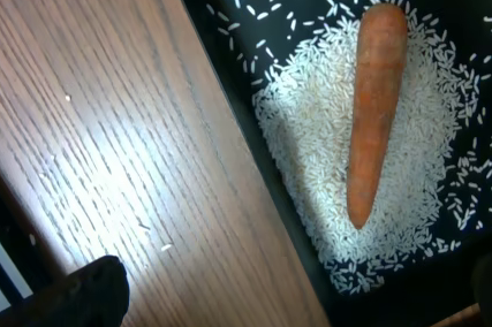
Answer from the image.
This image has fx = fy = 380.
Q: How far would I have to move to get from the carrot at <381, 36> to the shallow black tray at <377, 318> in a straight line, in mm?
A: That's roughly 168 millimeters.
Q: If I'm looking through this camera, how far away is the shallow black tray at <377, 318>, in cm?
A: Looks like 22.9 centimeters.
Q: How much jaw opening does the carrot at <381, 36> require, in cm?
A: That'd be about 2.2 centimeters.
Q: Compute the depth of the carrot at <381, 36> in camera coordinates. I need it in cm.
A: That's 20.1 centimeters.
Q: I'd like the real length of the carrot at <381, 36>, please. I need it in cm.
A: I'd guess 12.1 centimeters.
